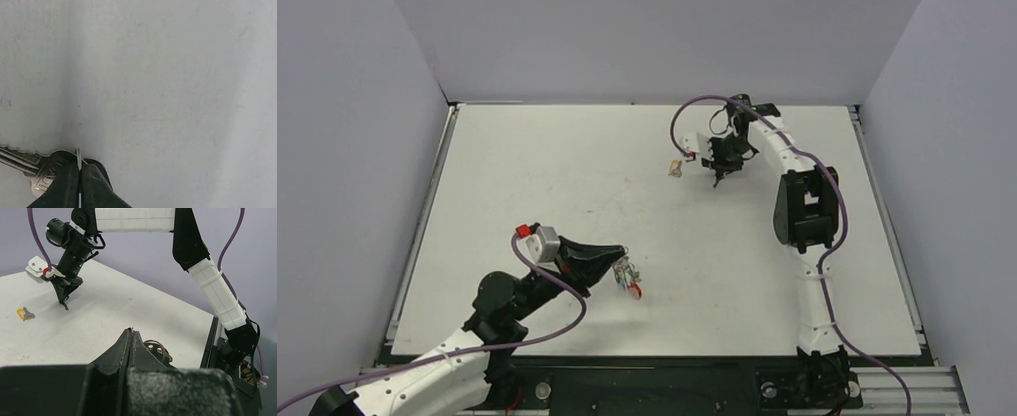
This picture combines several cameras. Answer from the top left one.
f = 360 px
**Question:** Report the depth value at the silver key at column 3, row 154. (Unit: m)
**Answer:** It's roughly 0.137 m from the lens.

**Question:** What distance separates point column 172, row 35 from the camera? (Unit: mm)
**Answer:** 143 mm, roughly.

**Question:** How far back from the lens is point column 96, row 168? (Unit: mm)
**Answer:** Roughly 133 mm.

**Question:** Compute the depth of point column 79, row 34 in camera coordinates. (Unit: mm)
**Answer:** About 131 mm from the camera.

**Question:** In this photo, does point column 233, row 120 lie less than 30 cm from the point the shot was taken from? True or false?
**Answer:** True

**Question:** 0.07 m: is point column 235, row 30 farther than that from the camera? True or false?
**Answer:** True

